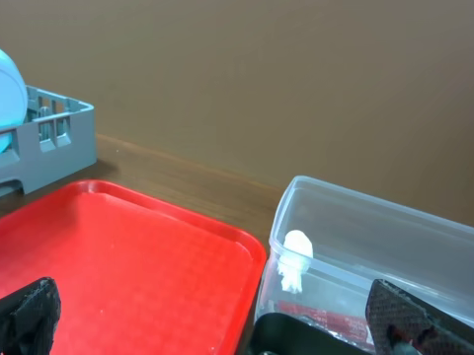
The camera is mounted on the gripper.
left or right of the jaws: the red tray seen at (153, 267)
left
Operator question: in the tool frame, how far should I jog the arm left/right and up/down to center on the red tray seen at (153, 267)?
6.9 cm left, 17.4 cm down
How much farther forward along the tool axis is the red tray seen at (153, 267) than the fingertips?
21.5 cm
